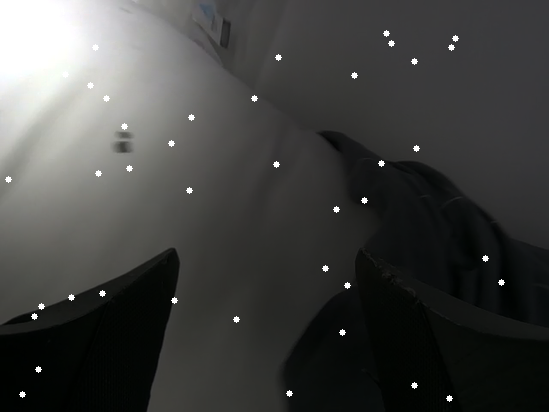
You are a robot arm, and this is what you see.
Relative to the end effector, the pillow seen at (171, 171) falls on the left.
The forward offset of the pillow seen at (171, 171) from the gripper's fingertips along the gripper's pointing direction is 7.6 centimetres.
